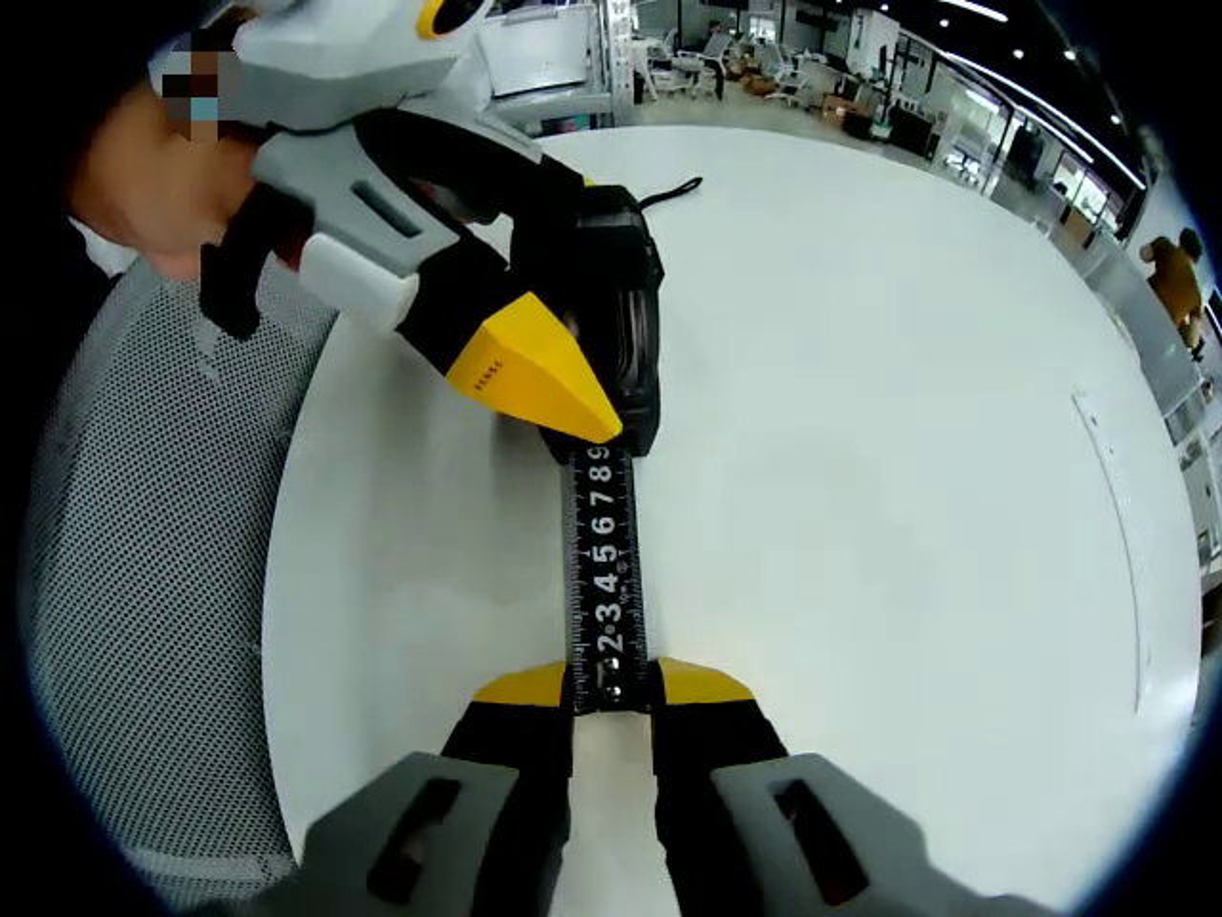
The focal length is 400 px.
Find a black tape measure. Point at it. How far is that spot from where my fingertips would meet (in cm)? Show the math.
Where the fingertips would meet: pixel (629, 656), depth ≈ 12.5 cm
Black tape measure: pixel (608, 650), depth ≈ 11.3 cm
Forward = object depth − fingertip depth = 11.3 − 12.5 = -1.2 cm
Right of the fingertips ≈ -0.7 cm
Down from the fingertips ≈ -0.8 cm
Distance = √(forward² + right² + down²) = √((-1.2)² + (-0.7)² + (-0.8)²) = 1.6 cm
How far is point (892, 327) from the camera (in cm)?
18.8
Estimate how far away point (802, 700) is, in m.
0.11
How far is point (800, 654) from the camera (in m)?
0.12
